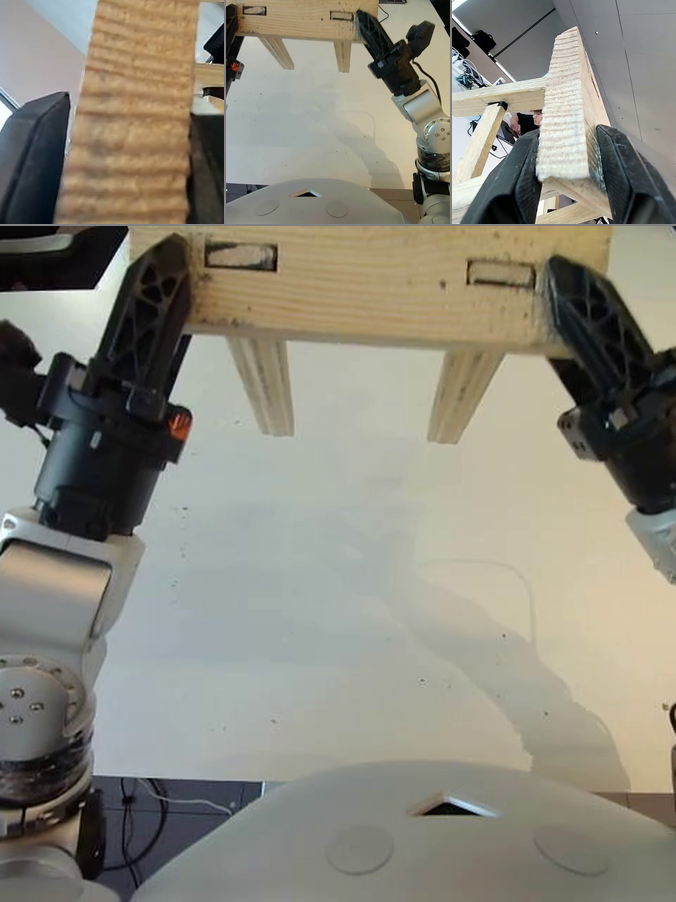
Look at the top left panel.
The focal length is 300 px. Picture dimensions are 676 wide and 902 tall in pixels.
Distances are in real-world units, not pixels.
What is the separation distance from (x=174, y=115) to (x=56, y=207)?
36 millimetres

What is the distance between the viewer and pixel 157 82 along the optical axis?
0.077 metres

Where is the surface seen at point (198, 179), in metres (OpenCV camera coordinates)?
(0.019, 0.015, 0.067)

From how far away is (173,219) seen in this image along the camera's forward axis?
0.227ft

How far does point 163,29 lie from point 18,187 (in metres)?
0.054

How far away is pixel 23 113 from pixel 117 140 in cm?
2.6

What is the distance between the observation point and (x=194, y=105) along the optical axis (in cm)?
8.0

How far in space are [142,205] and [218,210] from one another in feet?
0.057

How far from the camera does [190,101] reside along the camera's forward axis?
7.6 centimetres

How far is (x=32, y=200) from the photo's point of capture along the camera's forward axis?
67 millimetres

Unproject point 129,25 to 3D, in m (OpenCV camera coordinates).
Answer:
(0.005, -0.025, 0.082)

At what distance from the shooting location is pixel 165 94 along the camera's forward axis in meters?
0.076

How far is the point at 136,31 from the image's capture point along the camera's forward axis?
0.268 ft

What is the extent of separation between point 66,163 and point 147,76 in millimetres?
30

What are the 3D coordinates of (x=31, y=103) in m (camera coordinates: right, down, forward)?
(-0.023, -0.003, 0.088)

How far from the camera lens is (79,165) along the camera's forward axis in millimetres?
70

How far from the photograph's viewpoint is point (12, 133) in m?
0.072
